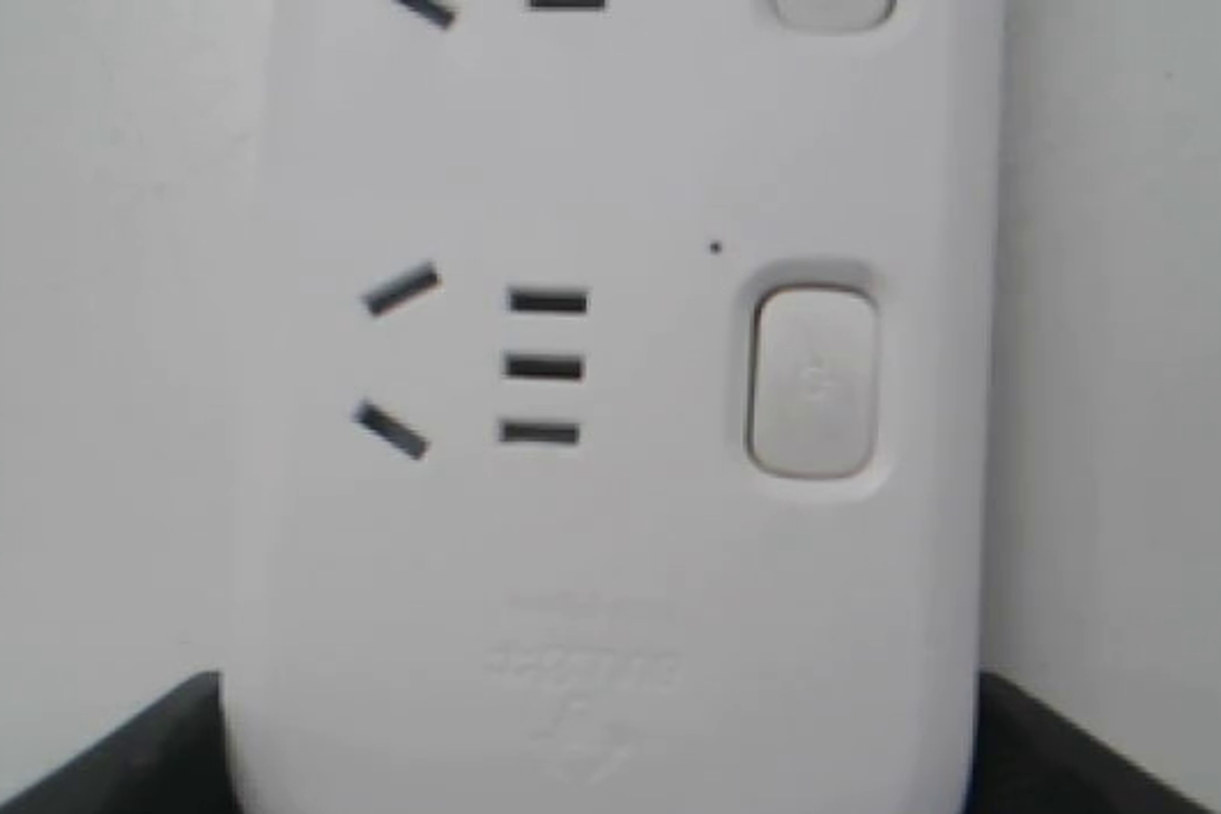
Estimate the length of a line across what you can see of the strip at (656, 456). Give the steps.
Real size ≈ 6.5 cm
Opposite edges: (284, 440), (982, 470)
Apparent size = √((982 − 284)² + (470 − 440)²) = 699 px
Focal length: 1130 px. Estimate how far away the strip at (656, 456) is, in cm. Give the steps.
Distance from the camera = focal length × real size ÷ apparent size = 1130 × 6.5 ÷ 699 = 10.5 cm
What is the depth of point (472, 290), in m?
0.107
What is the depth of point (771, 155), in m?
0.105
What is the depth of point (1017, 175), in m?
0.130
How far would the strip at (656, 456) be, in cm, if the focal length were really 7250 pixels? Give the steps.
Distance from the camera = focal length × real size ÷ apparent size = 7250 × 6.5 ÷ 699 = 67.4 cm
